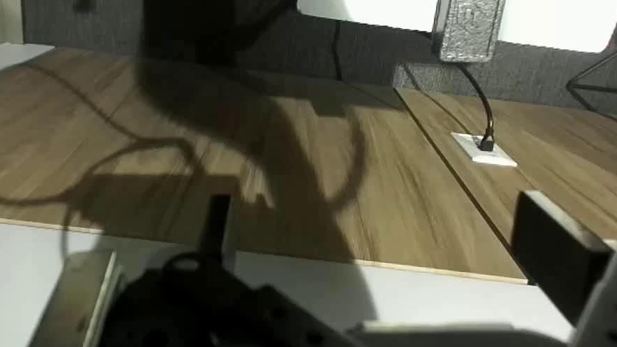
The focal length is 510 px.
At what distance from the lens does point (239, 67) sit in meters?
1.44

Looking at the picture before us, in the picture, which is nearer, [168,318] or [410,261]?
[168,318]

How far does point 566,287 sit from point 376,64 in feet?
4.44

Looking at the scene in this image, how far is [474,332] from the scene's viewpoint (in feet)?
0.32

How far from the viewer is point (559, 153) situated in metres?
1.09

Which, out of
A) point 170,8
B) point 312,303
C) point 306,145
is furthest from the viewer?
point 170,8

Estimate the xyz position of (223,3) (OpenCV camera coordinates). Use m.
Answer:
(-0.229, -0.458, 1.367)

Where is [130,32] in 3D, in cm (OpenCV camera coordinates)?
(-49.1, -38.8, 138.5)

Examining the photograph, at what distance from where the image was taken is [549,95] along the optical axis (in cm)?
149.2

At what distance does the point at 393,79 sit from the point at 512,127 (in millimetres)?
360

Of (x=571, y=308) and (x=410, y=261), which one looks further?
(x=410, y=261)

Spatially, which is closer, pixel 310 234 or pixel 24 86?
pixel 310 234

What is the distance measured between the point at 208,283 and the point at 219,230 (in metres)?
0.03

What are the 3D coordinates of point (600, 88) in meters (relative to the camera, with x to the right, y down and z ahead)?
(0.821, -0.242, 1.488)

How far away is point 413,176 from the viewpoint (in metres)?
0.89

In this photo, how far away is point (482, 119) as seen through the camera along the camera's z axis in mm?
1264

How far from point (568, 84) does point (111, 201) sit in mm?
1314

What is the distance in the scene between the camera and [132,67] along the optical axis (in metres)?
1.30

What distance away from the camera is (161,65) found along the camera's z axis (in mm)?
1354

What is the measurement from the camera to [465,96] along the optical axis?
1.47m

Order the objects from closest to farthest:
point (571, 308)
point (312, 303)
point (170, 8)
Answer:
point (571, 308)
point (312, 303)
point (170, 8)

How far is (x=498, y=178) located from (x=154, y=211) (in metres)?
0.60

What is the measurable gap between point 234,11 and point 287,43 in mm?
167
